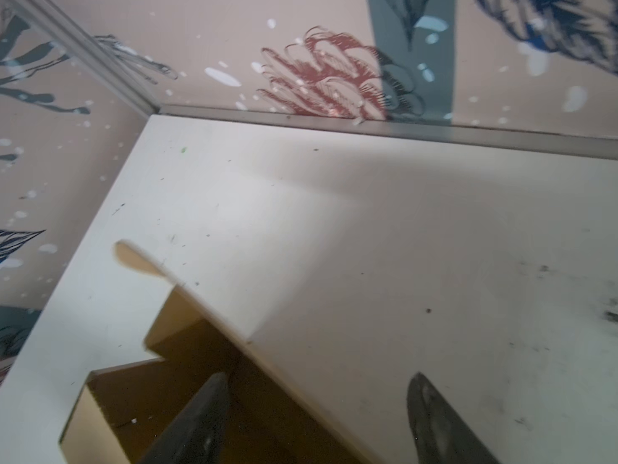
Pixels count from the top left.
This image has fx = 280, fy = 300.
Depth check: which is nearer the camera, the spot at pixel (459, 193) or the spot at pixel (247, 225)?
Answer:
the spot at pixel (459, 193)
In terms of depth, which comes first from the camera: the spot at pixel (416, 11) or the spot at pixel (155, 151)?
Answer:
the spot at pixel (416, 11)
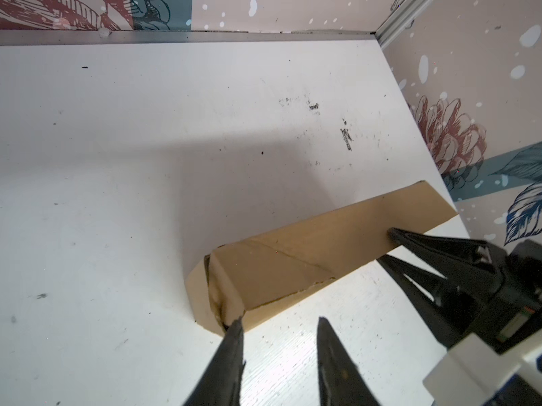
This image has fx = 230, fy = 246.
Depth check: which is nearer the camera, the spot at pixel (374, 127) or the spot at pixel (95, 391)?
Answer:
the spot at pixel (95, 391)
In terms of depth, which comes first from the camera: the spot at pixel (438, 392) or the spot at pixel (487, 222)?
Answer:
the spot at pixel (438, 392)
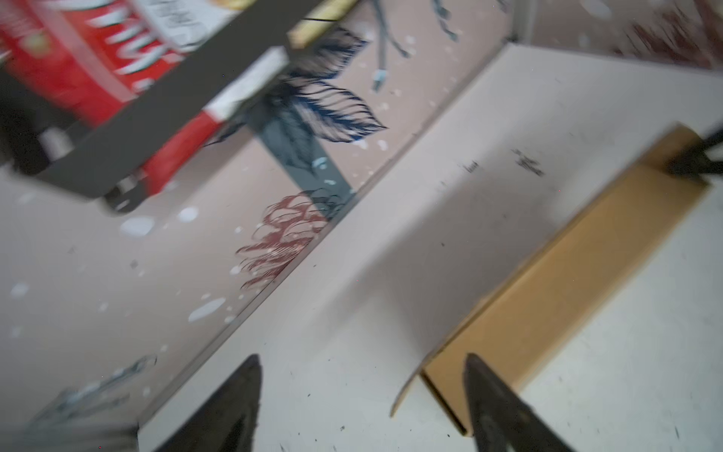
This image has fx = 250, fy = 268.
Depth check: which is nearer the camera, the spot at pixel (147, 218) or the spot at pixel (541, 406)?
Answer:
the spot at pixel (541, 406)
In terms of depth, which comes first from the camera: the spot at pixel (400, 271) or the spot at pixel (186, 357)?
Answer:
the spot at pixel (400, 271)
